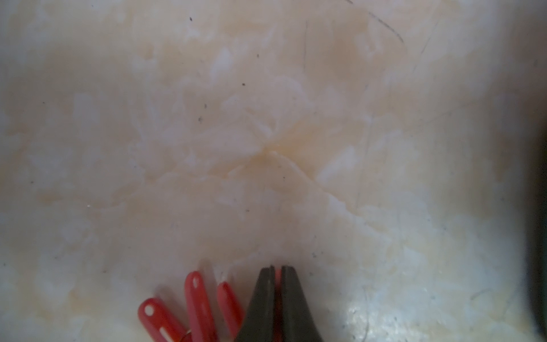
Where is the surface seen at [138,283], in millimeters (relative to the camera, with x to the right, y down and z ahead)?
(-73, 57, 102)

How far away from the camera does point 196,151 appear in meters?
0.10

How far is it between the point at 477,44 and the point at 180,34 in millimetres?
159

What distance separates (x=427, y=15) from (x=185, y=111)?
138 mm

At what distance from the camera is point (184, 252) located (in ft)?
0.33

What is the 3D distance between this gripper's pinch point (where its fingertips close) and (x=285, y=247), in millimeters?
14

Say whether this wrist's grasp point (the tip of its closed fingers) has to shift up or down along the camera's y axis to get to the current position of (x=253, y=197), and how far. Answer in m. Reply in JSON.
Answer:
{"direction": "up", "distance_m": 0.036}

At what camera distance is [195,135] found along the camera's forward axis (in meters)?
0.10

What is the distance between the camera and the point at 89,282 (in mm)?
104

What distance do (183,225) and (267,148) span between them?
0.06 m

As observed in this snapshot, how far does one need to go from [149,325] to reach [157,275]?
0.02 meters

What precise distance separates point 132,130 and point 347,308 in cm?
14.4

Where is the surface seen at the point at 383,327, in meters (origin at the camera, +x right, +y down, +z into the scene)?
(0.053, 0.073, 0.094)

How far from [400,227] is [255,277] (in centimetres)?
7.7

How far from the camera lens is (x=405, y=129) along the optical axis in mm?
99

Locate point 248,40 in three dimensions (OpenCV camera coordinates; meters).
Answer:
(-0.016, -0.067, 0.106)

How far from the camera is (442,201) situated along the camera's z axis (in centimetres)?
9.6

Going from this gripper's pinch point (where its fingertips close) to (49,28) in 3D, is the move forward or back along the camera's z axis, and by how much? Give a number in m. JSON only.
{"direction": "forward", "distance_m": 0.017}

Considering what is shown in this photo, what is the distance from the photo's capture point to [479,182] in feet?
0.31

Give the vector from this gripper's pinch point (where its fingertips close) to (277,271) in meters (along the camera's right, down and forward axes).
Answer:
(0.000, -0.001, 0.003)

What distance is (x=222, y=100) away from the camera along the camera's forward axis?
10.5 centimetres

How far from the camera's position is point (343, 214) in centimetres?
9.8
